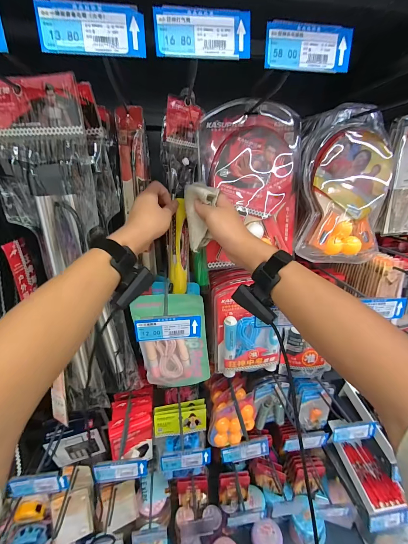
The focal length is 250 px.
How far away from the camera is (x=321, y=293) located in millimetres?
286

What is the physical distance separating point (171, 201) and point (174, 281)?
6.29 inches

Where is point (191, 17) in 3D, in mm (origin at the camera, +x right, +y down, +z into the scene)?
(-13, -259, 251)

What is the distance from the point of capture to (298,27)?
0.267 metres

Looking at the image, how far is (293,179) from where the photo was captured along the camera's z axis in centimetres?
50.3

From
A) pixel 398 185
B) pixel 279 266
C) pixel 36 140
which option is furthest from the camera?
pixel 398 185

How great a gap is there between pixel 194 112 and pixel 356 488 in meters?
0.981

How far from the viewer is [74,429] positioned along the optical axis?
0.587 meters

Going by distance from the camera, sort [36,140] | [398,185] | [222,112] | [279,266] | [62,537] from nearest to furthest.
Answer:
[279,266] → [36,140] → [222,112] → [398,185] → [62,537]

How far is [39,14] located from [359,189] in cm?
52.9

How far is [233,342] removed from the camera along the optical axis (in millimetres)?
565

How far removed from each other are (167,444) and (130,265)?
0.538 m

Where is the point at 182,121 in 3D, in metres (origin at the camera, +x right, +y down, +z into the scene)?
(-0.038, -0.258, 0.423)

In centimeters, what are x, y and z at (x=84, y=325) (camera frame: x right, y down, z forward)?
(-13.6, 6.0, 27.9)

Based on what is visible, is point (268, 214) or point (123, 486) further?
point (123, 486)

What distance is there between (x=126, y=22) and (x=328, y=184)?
0.400 m

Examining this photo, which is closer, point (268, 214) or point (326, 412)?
point (268, 214)

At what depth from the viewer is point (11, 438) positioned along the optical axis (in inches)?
8.14

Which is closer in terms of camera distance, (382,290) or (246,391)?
(382,290)

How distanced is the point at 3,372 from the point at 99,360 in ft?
1.185

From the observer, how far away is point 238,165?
45.5 centimetres

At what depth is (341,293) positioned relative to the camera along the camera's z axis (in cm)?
28.6

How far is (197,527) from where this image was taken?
0.684m
